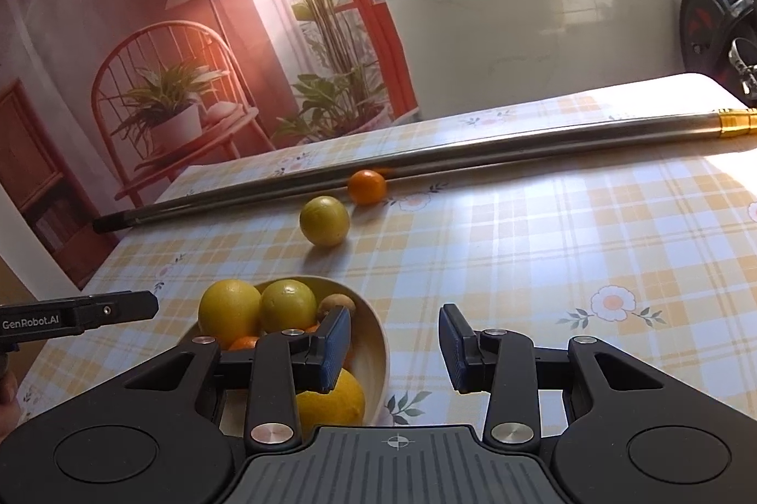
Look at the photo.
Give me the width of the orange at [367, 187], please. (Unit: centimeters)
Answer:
Approximately 4.0cm.
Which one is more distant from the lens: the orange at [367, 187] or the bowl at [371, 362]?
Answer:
The orange is more distant.
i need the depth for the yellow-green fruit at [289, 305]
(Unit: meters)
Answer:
About 0.274m from the camera.
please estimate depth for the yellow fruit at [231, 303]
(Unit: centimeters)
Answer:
The depth is 28.1cm.
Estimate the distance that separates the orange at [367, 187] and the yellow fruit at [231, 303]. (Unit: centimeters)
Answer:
Straight line: 18.2cm.
